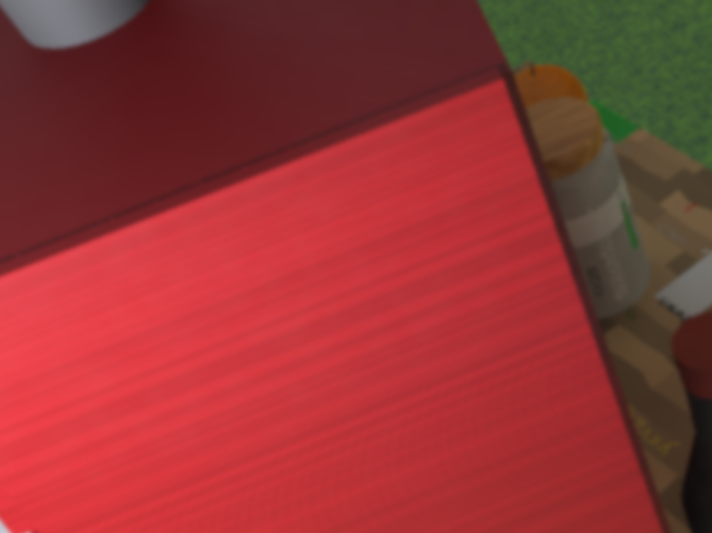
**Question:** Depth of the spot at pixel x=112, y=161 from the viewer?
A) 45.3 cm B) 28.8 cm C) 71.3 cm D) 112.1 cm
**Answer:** A

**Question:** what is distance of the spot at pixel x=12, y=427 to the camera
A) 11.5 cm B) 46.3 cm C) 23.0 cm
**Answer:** B

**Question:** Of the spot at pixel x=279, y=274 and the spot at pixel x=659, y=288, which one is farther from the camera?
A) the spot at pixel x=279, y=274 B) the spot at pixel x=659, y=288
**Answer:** B

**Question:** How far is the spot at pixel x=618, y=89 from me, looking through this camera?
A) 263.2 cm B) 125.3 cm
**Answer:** A

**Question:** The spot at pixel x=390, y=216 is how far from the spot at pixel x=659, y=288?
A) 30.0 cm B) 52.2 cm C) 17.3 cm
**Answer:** B

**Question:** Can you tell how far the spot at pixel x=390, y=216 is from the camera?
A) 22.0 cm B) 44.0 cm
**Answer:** B

